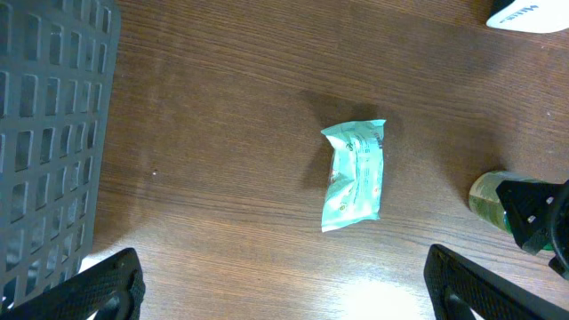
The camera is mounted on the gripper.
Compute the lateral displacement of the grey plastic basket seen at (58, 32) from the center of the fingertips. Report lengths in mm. 170 mm left.
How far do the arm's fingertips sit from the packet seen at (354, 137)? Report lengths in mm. About 222 mm.
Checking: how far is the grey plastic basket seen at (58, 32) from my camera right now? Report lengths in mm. About 214 mm.
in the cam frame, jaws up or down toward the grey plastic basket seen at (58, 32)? Up.
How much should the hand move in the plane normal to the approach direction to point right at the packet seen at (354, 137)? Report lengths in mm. 71 mm right, then 37 mm down.
